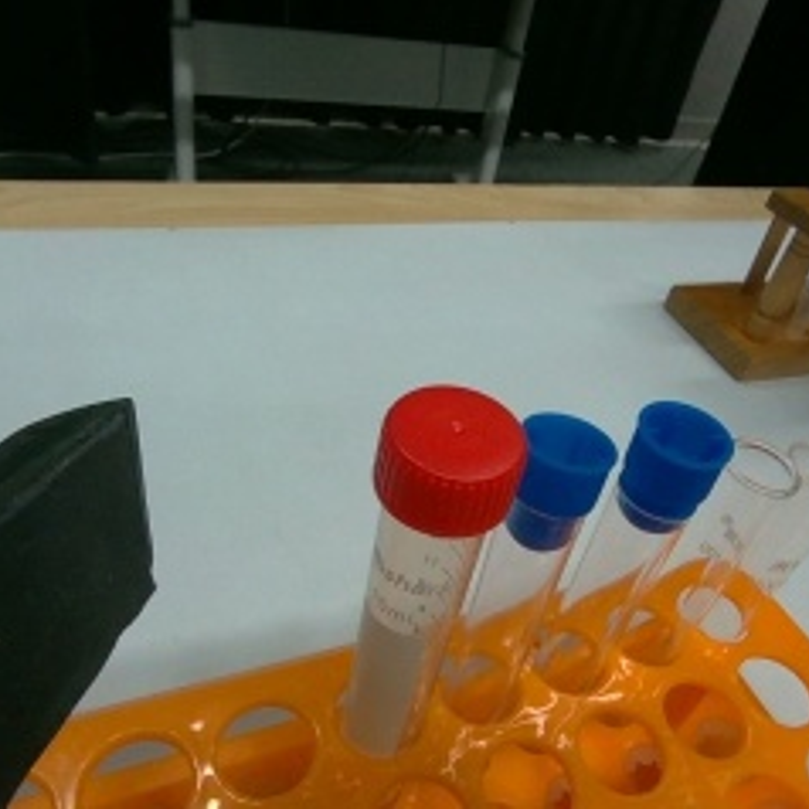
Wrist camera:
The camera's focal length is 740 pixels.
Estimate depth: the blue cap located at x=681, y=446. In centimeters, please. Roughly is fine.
13 cm
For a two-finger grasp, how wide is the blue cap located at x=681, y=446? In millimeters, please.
15 mm
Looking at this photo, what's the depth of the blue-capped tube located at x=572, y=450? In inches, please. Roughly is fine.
5 in
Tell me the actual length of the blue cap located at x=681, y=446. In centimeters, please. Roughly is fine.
2 cm
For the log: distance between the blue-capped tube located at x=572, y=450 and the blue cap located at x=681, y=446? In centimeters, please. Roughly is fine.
2 cm
